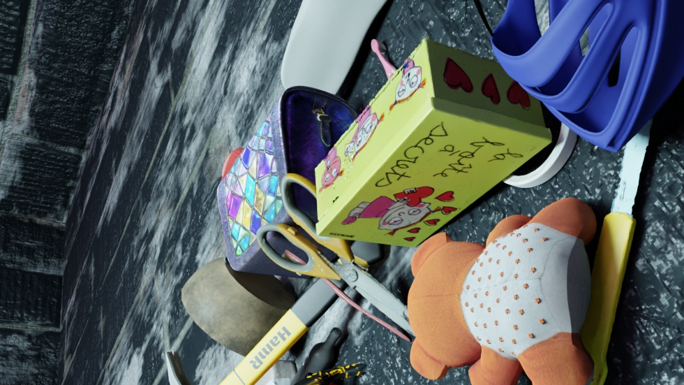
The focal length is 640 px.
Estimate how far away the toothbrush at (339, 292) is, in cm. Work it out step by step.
Edges: (284, 252), (407, 341)
Actual size across the view ≈ 16.8 cm
Apparent size = √((407 − 284)² + (341 − 252)²) = 152 px
Distance from the camera = focal length × actual size / apparent size = 640 × 16.8 / 152 = 70.7 cm
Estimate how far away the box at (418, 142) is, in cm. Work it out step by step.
Edges: (488, 59), (323, 236)
Actual size across the view ≈ 22.3 cm
Apparent size = √((488 − 323)² + (236 − 59)²) = 242 px
Distance from the camera = focal length × actual size / apparent size = 640 × 22.3 / 242 = 59.0 cm
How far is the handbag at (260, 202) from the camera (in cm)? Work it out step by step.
Edges: (309, 87), (246, 272)
Actual size across the view ≈ 25.8 cm
Apparent size = √((309 − 246)² + (272 − 87)²) = 195 px
Distance from the camera = focal length × actual size / apparent size = 640 × 25.8 / 195 = 84.7 cm
